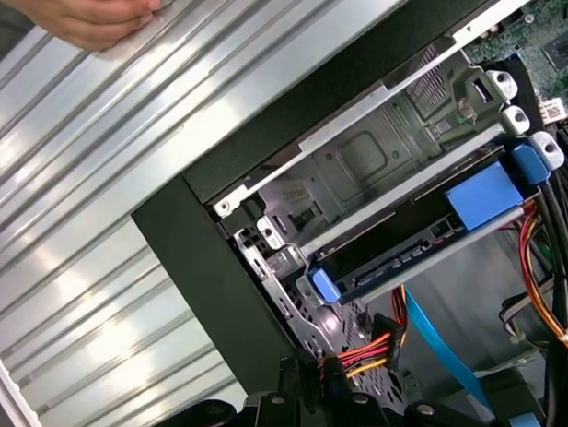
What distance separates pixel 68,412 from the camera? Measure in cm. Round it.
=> about 42 centimeters
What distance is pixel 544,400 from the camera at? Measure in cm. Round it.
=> about 21 centimeters
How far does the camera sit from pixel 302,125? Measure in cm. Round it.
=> about 16 centimeters
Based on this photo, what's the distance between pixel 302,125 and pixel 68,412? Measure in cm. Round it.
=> about 46 centimeters
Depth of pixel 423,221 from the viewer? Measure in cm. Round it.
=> about 17 centimeters
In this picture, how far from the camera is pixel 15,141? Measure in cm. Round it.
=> about 39 centimeters
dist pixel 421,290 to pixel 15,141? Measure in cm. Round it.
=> about 44 centimeters
